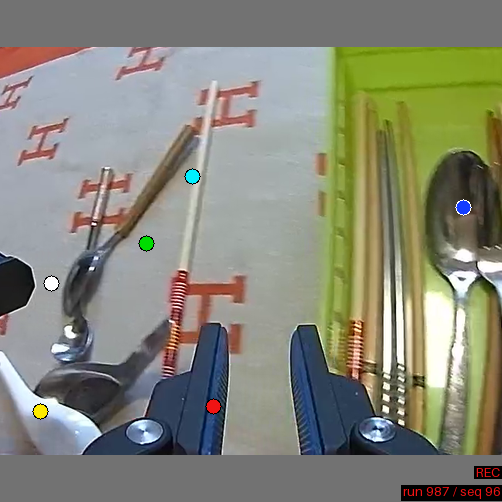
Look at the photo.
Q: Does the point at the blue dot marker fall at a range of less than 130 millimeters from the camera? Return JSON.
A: {"value": false}
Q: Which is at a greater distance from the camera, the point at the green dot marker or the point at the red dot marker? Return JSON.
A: {"value": "point at the green dot marker"}
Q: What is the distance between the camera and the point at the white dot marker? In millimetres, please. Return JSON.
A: {"value_mm": 300}
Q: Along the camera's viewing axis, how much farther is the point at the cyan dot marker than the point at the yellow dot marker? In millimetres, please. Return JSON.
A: {"value_mm": 61}
